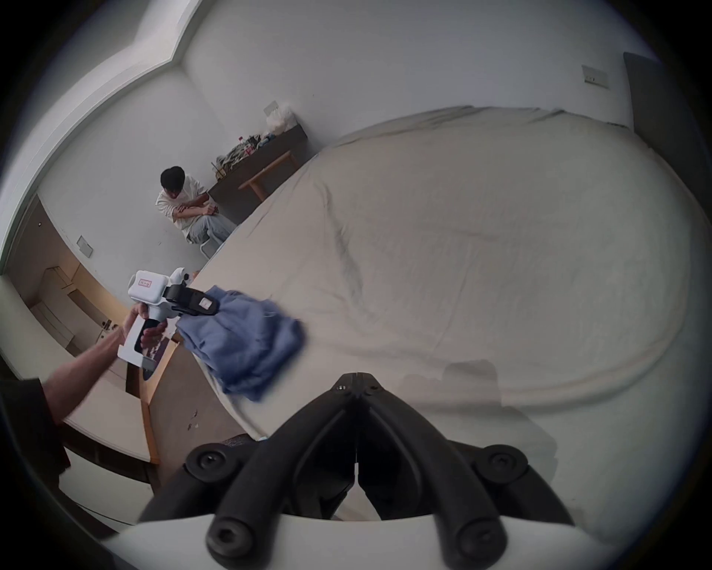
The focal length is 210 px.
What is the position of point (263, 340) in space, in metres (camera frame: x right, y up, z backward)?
(-0.130, -0.076, -0.273)

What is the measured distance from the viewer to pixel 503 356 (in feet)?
0.552

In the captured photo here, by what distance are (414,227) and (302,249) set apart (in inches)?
9.44

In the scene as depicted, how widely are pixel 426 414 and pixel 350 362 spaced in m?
0.106

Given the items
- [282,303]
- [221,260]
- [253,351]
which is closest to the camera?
[253,351]

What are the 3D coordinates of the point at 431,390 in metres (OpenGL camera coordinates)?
(0.074, -0.103, -0.183)

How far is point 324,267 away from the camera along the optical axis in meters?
0.371

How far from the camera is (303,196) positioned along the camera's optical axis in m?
0.683

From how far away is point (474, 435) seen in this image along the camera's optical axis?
0.137 metres

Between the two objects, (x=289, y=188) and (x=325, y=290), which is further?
(x=289, y=188)

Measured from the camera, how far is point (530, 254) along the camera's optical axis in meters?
0.212

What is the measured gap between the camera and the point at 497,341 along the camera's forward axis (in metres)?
0.180

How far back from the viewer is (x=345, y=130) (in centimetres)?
122.4

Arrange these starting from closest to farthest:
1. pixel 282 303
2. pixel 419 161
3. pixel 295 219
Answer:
pixel 282 303, pixel 419 161, pixel 295 219

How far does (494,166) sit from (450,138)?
0.939 ft

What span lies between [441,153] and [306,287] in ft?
1.658

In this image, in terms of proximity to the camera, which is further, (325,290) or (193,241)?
(193,241)

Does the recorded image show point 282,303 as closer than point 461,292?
No

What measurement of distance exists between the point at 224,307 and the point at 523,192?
58.2cm

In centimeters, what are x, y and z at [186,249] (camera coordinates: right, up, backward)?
(-167.7, 35.9, -163.5)

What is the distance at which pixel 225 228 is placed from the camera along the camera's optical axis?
1282mm

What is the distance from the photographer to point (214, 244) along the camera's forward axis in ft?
4.721

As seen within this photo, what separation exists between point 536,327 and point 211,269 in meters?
0.938
